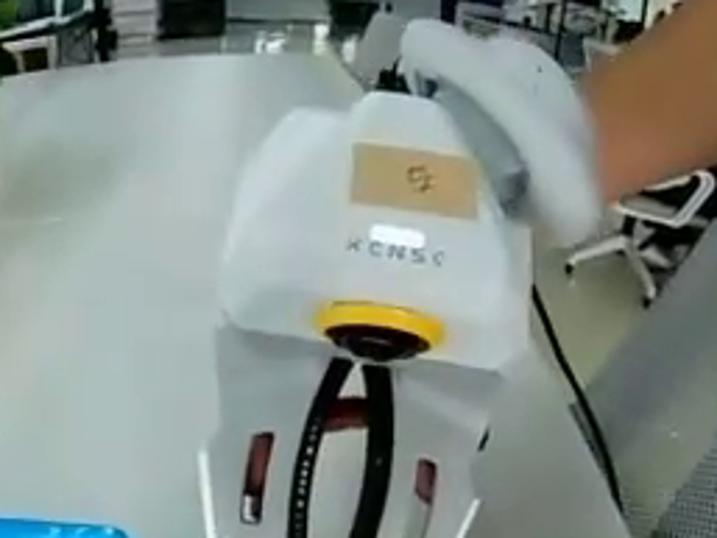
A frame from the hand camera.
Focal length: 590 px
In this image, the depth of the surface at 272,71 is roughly 1358 mm.
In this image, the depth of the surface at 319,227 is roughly 111 mm.
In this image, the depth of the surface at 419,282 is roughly 110 mm.
